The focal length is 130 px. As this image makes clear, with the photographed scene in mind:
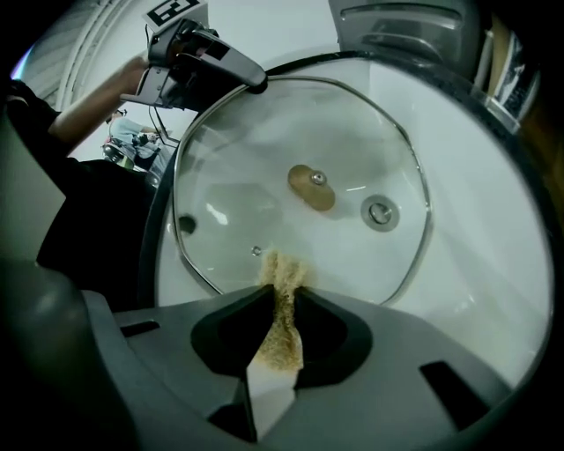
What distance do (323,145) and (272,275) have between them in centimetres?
21.3

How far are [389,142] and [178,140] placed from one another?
1.269ft

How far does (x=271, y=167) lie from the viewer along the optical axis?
20.6 cm

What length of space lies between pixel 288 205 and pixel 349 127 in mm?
179

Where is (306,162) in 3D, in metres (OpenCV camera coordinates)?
(0.037, -0.100, 0.207)

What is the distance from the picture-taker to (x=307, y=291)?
9.4 cm

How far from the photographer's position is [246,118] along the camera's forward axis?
0.196 m

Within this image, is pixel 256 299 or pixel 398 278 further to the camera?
pixel 398 278

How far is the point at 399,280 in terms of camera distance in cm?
13.7

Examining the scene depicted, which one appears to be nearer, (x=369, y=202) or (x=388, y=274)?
(x=388, y=274)

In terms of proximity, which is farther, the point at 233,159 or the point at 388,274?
the point at 233,159

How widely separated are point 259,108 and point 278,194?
0.529 ft

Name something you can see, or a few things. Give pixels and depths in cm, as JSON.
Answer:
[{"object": "drain", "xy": [378, 211], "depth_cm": 17.3}, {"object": "lid", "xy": [264, 166], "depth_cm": 20.6}]

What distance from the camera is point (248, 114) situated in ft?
0.633

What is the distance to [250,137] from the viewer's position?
0.679 ft

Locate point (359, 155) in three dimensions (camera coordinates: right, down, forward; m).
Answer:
(0.125, -0.113, 0.191)

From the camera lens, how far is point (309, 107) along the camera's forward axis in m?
0.188

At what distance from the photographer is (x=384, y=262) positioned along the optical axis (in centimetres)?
15.0
